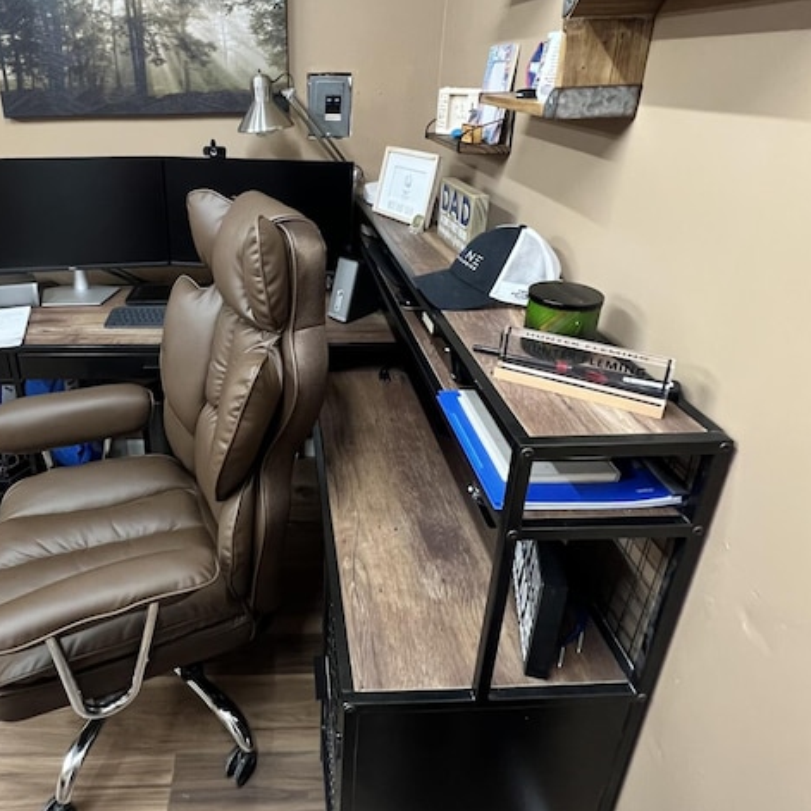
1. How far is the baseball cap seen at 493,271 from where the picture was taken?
The camera is 143.8 centimeters from the baseball cap seen at 493,271.
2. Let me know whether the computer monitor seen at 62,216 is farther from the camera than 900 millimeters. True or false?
True
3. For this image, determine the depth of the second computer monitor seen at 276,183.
It's about 222.9 centimeters away.
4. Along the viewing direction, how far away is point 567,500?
Its depth is about 110.1 centimeters.
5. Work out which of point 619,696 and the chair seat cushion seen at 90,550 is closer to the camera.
It's point 619,696.
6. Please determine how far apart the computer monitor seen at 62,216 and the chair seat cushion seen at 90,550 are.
~106.6 centimeters
